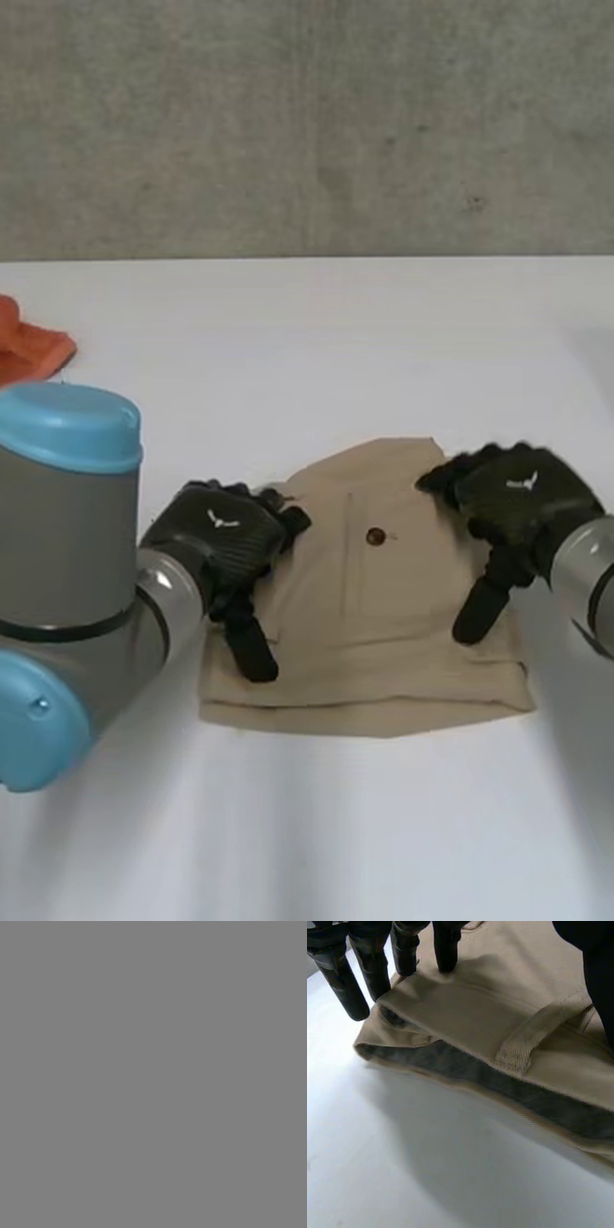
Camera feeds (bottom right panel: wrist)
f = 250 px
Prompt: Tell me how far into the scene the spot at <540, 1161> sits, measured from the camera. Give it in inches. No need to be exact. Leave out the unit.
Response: 8

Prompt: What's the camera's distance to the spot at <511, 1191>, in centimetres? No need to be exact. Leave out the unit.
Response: 20

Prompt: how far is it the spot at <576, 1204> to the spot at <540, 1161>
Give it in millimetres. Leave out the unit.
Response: 39

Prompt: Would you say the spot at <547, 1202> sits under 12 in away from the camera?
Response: Yes

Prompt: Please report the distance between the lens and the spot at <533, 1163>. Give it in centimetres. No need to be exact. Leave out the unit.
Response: 21

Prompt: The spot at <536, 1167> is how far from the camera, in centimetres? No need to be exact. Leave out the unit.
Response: 21

